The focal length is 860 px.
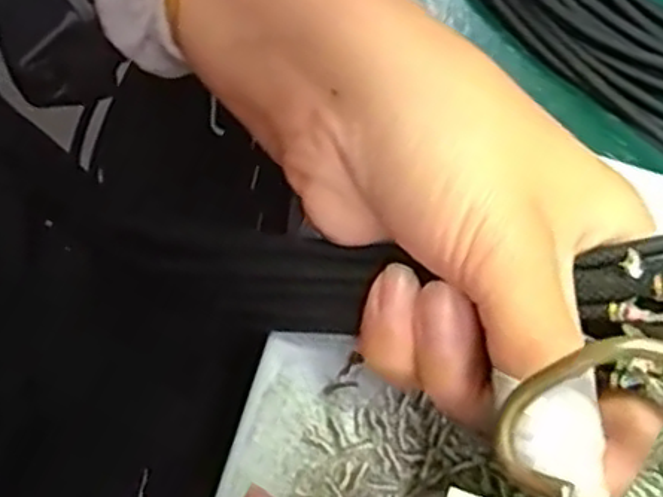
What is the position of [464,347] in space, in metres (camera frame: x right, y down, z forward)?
(0.029, 0.022, 0.194)

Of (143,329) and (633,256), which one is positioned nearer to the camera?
(633,256)

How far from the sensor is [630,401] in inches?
7.72

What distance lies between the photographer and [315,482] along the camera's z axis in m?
0.221

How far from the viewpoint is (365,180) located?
7.60 inches

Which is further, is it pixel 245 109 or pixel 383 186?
pixel 245 109

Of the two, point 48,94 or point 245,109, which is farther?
point 48,94

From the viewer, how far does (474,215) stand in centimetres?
18.1

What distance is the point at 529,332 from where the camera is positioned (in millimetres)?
175

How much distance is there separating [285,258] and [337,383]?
0.123ft

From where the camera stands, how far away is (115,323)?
43.1 cm

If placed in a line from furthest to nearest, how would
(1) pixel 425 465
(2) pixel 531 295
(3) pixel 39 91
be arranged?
(3) pixel 39 91 → (1) pixel 425 465 → (2) pixel 531 295

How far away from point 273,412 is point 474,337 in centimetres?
6.3

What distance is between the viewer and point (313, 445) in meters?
0.225

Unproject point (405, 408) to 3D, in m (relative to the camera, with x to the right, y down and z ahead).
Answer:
(0.019, 0.042, 0.230)

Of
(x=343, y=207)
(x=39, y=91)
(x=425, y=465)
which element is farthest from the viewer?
(x=39, y=91)

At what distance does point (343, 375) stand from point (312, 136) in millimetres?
69

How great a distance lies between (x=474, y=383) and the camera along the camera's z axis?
19.4 centimetres

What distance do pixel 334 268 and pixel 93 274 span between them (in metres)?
0.249

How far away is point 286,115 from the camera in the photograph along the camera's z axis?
205mm

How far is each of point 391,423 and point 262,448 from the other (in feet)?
0.111

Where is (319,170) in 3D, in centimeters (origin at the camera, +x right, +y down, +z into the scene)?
(-0.3, -1.9, 20.2)

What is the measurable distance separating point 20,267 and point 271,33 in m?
0.263
